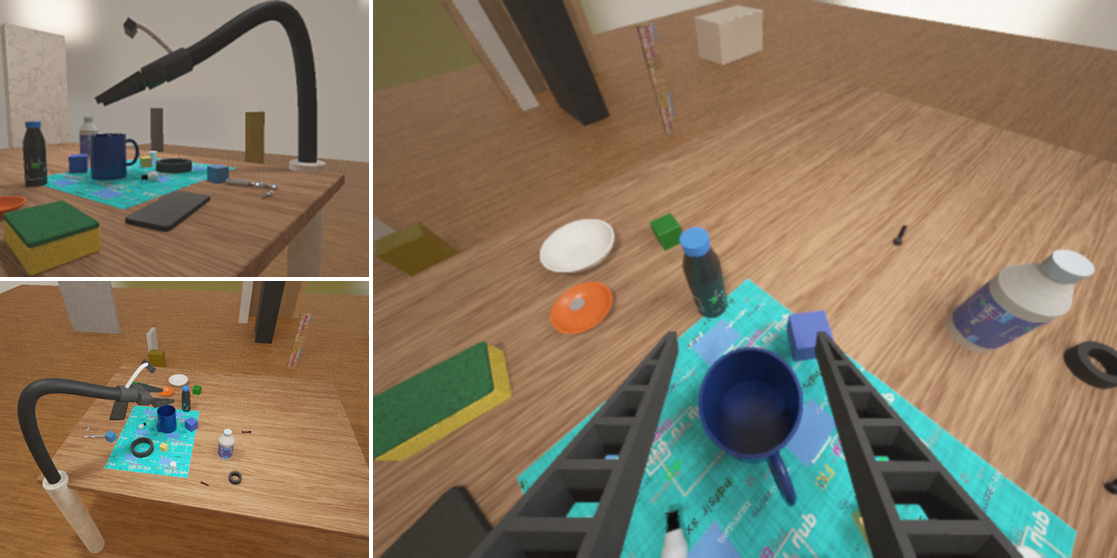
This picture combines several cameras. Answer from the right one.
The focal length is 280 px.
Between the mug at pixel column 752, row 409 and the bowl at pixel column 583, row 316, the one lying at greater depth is the bowl.
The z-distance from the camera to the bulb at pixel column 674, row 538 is 0.242 m.
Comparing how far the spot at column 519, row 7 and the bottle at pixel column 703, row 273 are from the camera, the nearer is the bottle at pixel column 703, row 273.
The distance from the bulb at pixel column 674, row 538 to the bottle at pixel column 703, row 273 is 0.242 m.
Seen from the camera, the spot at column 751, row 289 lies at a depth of 0.411 m.
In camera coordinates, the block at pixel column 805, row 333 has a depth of 0.321 m.
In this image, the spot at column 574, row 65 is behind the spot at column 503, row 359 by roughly 1.419 m.
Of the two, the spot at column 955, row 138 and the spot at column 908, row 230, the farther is the spot at column 955, row 138.
